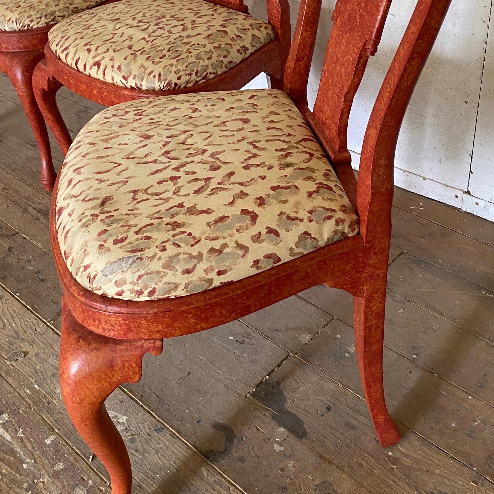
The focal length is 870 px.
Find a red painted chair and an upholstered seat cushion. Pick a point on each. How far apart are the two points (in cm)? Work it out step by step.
Red painted chair: at (222, 12), depth: about 193.6 cm
Upholstered seat cushion: at (194, 193), depth: about 133.4 cm
Difference in the image plane: about 35.7 cm
Depth difference = 193.6 - 133.4 = 60.2 cm
Total distance = sqrt(difference in the image plane^2 + depth difference^2) = sqrt(35.7^2 + 60.2^2) = 70.0 cm
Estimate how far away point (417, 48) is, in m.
1.213
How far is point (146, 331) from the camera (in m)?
1.264
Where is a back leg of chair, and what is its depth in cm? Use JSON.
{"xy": [374, 358], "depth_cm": 145.3}
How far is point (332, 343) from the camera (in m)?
1.711
